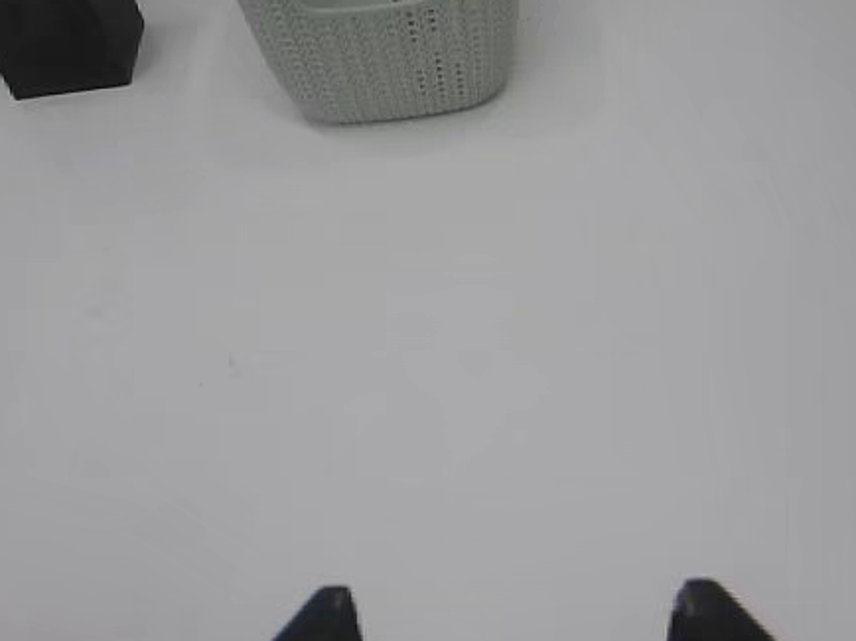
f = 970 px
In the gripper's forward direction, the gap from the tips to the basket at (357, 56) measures 44 cm.
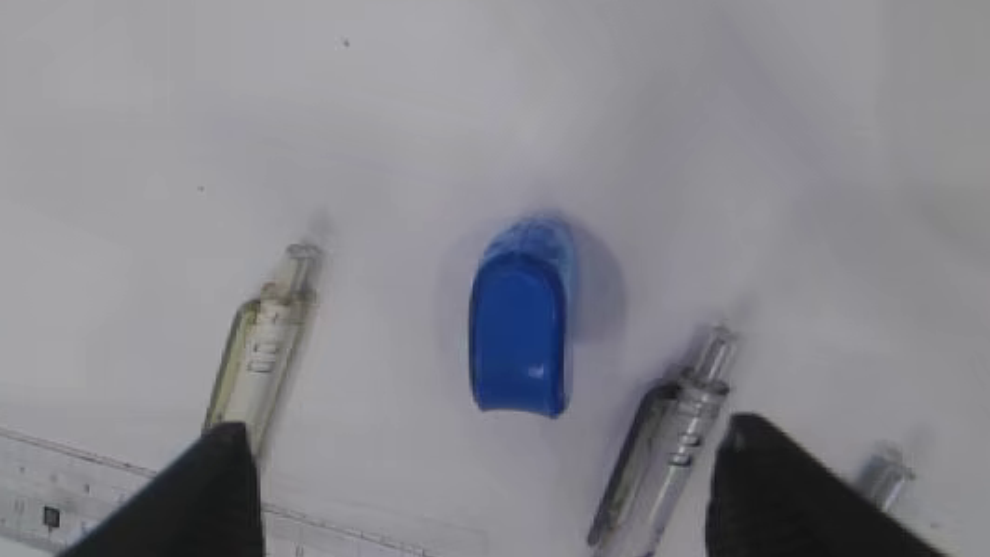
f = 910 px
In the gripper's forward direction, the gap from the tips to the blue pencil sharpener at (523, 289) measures 5 cm.
